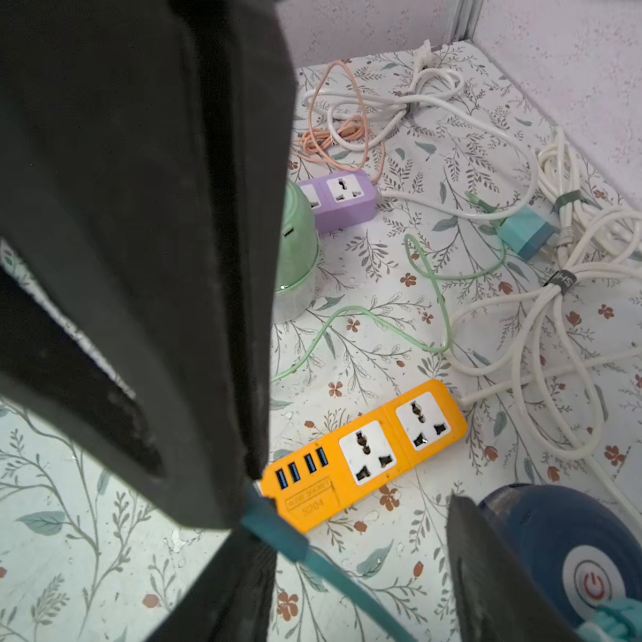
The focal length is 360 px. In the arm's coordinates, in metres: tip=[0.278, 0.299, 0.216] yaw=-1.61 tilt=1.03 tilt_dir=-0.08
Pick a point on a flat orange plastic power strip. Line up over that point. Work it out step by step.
Flat orange plastic power strip: pixel (364, 451)
Spot straight below the gripper: (345, 543)
Offset right in the picture ≈ 0.012 m
Offset up in the picture ≈ 0.056 m
Picture right, in the arm's axes = (cos(yaw), sin(yaw)) = (cos(-1.61), sin(-1.61)) = (-0.039, -0.999)
Picture up, in the arm's axes = (-sin(yaw), cos(yaw)) = (0.999, -0.039)
Move = offset right × picture right + offset up × picture up = 0.012 × (-0.039, -0.999) + 0.056 × (0.999, -0.039) = (0.055, -0.014) m
Goal = tip + move = (0.278, 0.299) + (0.055, -0.014) = (0.333, 0.285) m
Length of the move = √(0.055² + (-0.014)²) = 0.057 m
Lined up before moving (within 0.02 m)? 0.057 ≥ 0.02, so no
